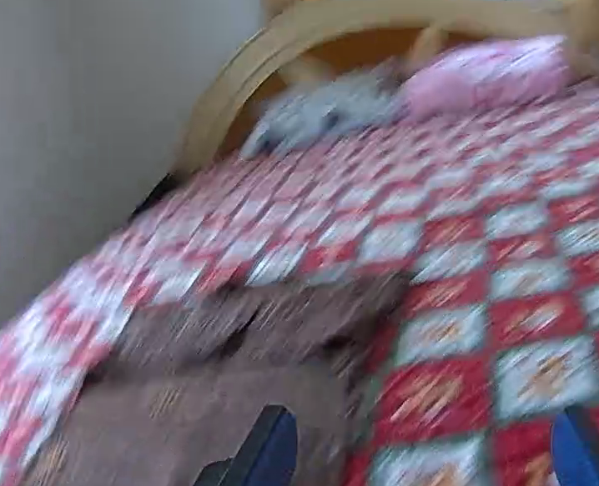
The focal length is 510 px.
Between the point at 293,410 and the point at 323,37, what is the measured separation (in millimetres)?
1854

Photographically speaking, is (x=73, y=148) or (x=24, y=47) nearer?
(x=24, y=47)

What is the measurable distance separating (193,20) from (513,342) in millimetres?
2217

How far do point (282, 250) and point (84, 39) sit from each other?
7.087ft

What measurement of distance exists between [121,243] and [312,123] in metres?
0.836

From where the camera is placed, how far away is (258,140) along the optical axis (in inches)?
77.13

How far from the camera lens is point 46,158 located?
7.161 feet

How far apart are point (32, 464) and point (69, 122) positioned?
2.190m

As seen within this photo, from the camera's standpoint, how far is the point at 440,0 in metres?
1.811

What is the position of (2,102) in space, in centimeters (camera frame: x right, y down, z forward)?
(-135.7, -62.5, 195.6)

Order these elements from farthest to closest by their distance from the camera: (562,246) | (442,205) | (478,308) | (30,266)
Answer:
(30,266) → (442,205) → (562,246) → (478,308)

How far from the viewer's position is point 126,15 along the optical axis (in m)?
2.271

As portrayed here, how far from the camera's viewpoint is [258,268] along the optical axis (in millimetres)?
854

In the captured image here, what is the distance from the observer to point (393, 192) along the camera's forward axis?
101.1cm

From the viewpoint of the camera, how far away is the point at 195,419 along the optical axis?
19.82 inches

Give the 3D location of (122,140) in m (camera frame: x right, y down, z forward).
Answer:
(-0.935, -0.528, 2.518)

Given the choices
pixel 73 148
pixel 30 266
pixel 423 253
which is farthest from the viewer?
pixel 73 148

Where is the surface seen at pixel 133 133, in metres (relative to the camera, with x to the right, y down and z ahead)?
(-0.860, -0.551, 2.484)

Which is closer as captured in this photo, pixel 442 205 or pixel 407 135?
pixel 442 205

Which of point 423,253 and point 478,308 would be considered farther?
point 423,253

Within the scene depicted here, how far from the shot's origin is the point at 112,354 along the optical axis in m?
0.721

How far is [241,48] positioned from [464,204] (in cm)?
162.1

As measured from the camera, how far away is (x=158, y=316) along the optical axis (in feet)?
2.599
